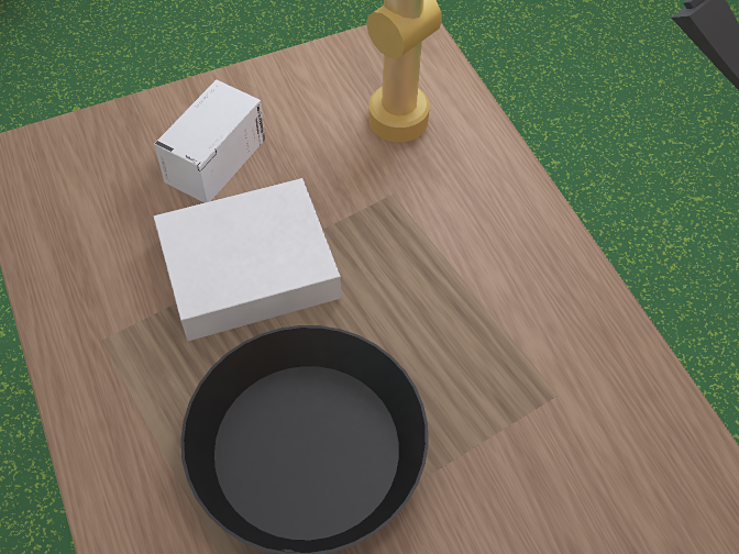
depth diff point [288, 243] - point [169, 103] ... -174 millimeters
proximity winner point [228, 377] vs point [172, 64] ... point [228, 377]
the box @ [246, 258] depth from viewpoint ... 991 millimeters
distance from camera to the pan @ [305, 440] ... 922 millimeters
